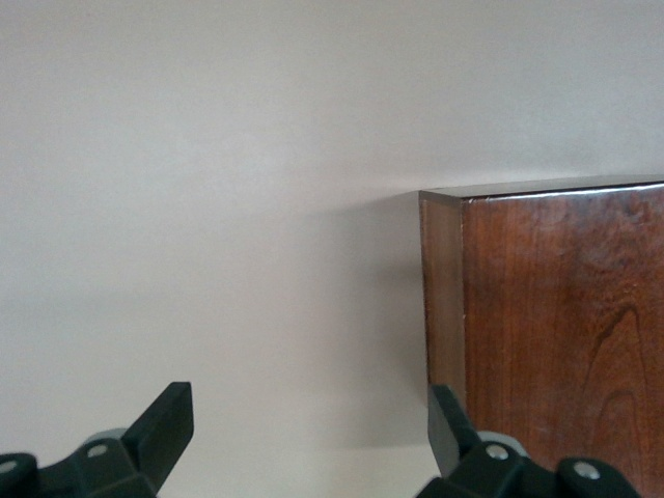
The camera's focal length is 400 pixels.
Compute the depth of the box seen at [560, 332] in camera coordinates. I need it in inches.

around 15.2 in

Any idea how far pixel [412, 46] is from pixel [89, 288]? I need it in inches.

around 23.0 in

